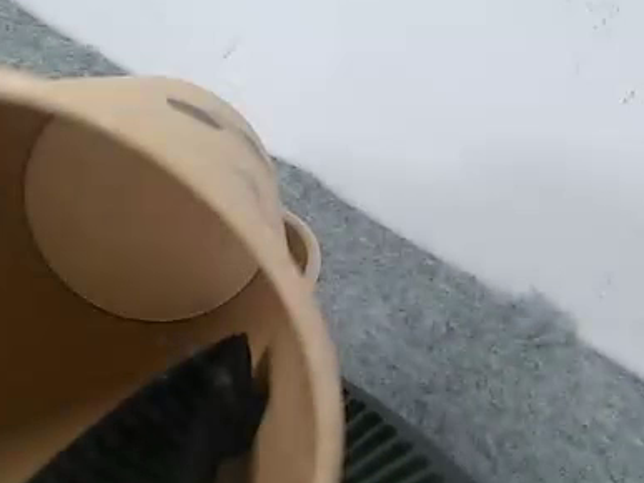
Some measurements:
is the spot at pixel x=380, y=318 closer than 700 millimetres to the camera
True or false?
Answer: True.
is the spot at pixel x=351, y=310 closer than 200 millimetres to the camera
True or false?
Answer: False.
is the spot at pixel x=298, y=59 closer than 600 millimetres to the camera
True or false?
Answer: True.
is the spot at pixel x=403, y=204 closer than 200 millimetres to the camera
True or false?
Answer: False.
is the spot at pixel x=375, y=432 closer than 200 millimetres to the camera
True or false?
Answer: True.
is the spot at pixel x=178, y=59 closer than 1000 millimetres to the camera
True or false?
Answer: True.
